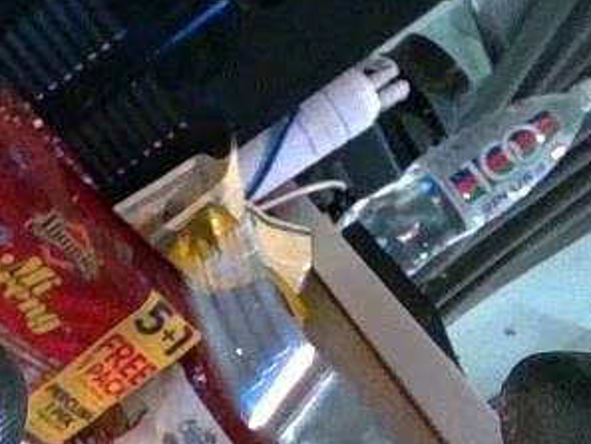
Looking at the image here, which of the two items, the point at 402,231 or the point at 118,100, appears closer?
the point at 118,100

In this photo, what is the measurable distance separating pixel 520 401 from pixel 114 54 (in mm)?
514

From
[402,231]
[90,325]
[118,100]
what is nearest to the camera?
[90,325]

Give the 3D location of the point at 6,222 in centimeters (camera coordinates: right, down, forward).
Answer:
(-14.0, 0.0, 38.0)

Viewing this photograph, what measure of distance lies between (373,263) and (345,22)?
191 millimetres

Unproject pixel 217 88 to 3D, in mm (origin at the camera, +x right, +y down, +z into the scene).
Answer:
(-59, -98, 612)

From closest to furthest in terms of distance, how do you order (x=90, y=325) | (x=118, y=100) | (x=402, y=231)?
(x=90, y=325) → (x=118, y=100) → (x=402, y=231)

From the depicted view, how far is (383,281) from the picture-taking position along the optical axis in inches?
25.95

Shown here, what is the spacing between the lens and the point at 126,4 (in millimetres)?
560

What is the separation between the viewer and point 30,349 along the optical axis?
414mm

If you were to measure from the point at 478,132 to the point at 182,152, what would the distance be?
315 mm

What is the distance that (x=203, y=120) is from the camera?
0.618 metres

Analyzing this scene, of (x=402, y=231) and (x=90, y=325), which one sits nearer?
(x=90, y=325)

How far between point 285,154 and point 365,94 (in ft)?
0.284

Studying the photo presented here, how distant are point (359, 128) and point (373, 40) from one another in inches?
3.20

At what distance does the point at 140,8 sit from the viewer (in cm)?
56.6

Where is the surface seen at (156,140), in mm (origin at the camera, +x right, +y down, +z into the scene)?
(-106, -61, 610)

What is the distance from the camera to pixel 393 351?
23.32 inches

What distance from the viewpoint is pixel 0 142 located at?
1.219 ft

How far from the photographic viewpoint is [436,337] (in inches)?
23.95

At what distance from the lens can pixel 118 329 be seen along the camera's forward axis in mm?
433

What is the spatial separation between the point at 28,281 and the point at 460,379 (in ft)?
0.971
